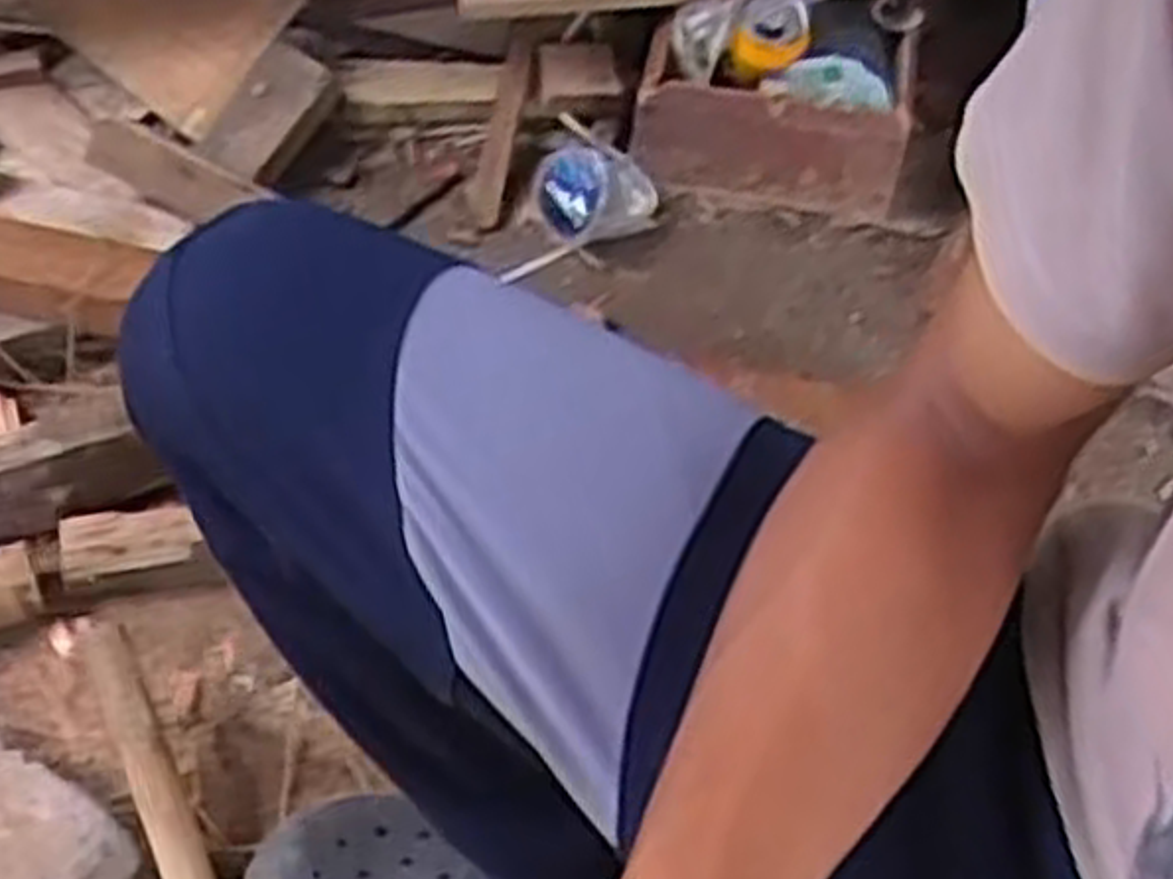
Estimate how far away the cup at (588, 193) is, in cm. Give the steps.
Edge pixels: (532, 194), (658, 194)
Physical size ≈ 9.7 cm
Size in the image = 658 - 532 = 126 px
Focal length ≈ 1490 px
Distance from the camera = focal length * physical size / size in the image = 1490 * 9.7 / 126 = 114.7 cm
